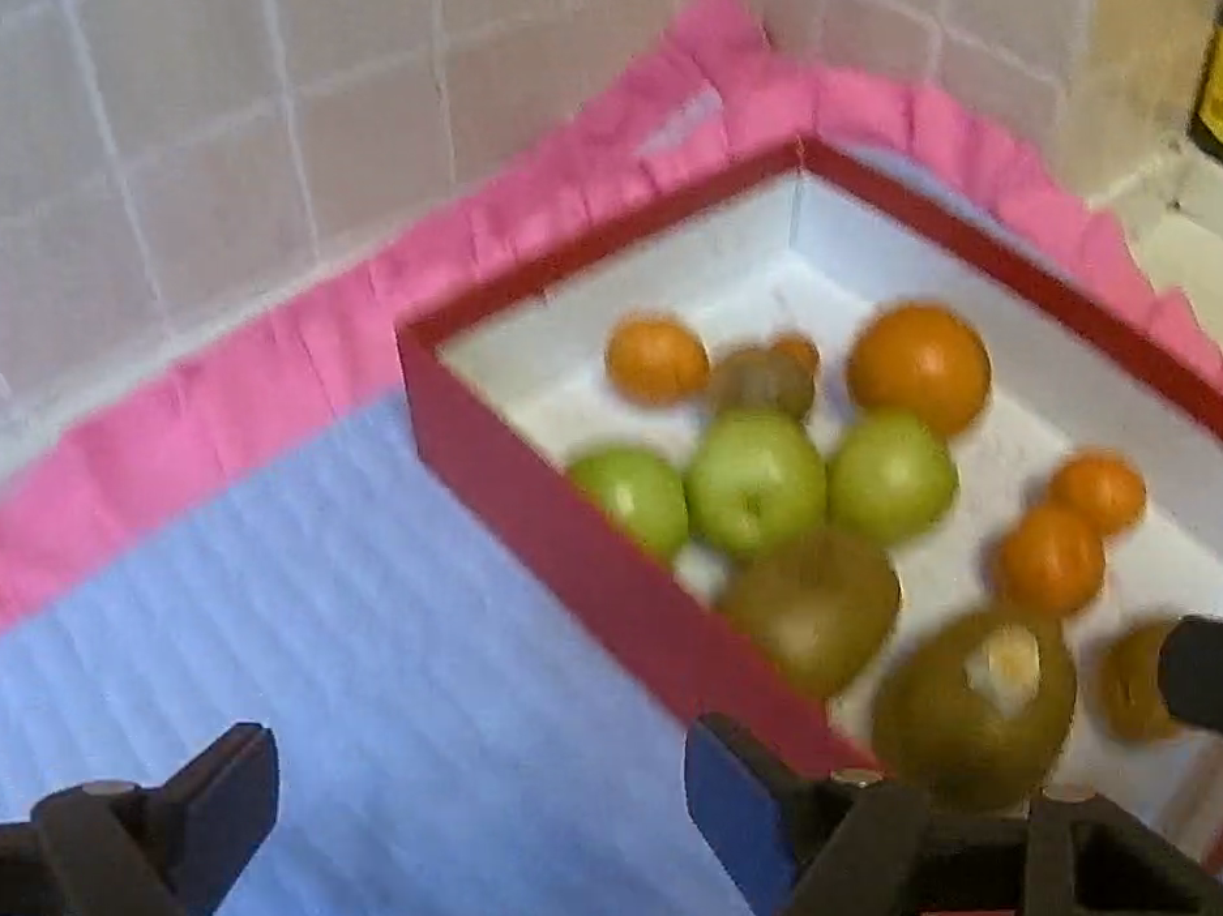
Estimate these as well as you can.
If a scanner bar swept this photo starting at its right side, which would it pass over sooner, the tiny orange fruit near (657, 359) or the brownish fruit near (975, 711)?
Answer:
the brownish fruit
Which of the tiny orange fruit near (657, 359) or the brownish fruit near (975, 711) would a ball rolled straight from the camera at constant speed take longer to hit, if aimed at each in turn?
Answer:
the tiny orange fruit
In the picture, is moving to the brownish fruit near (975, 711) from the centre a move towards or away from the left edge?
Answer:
away from
